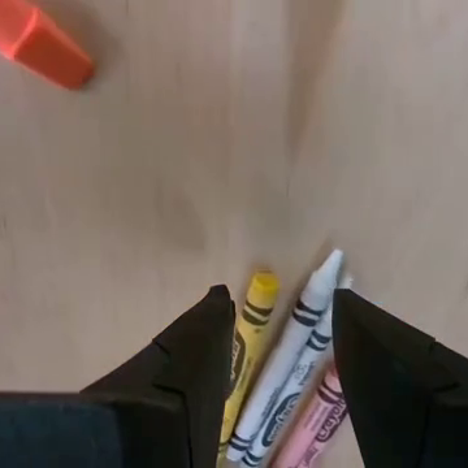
Question: In the picture, does the orange chip located at (22, 38) sit to the left or to the right of the jaws of the gripper?
Answer: left

Question: Relative to the pink crayon located at (315, 425), is the gripper on the left side? Write 1 for yes and 0 for no.
Answer: 1

Question: If the robot picked up the orange chip located at (22, 38) and set it down at the pink crayon located at (315, 425), would the object move farther from the camera or closer to the camera?
Answer: farther

Question: Gripper should close in on the orange chip located at (22, 38). Down or up in the image?
Answer: up

Question: Relative to the photo, should the pink crayon located at (315, 425) be pushed down or up so it arrives at the orange chip located at (22, 38)?
Answer: up

